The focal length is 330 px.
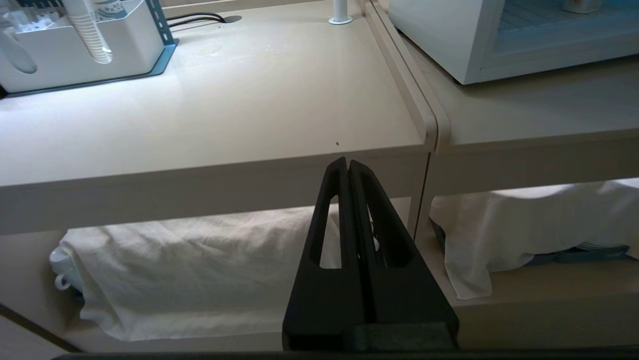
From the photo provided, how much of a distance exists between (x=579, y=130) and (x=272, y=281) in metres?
0.624

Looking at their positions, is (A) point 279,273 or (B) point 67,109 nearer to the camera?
(B) point 67,109

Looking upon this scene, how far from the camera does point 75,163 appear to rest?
0.438m

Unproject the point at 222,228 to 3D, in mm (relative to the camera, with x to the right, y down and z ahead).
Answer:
(-217, 99, 736)

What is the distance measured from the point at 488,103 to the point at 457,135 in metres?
0.092

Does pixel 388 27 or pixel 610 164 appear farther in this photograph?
pixel 388 27

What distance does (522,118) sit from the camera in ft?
1.384

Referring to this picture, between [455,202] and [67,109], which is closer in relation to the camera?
[67,109]

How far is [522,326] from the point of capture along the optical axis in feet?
2.772

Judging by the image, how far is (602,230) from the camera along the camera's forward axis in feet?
2.300

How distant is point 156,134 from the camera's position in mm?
470

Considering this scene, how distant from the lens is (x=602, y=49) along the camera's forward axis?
0.467 meters

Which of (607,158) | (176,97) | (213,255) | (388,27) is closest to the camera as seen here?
(607,158)

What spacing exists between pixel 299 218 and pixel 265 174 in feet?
0.969

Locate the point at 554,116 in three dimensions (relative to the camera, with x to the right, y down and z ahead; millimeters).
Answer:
(309, -89, 419)

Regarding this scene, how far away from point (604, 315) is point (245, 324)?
0.904 metres

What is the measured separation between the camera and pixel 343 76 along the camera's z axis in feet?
1.795

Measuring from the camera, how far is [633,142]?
0.406 metres

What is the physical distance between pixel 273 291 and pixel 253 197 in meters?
0.386

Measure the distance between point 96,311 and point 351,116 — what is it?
784 millimetres

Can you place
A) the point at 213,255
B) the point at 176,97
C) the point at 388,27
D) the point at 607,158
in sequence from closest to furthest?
the point at 607,158 → the point at 176,97 → the point at 388,27 → the point at 213,255

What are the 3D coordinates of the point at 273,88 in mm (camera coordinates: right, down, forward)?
(-74, -160, 538)

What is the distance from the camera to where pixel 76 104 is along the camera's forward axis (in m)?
0.570
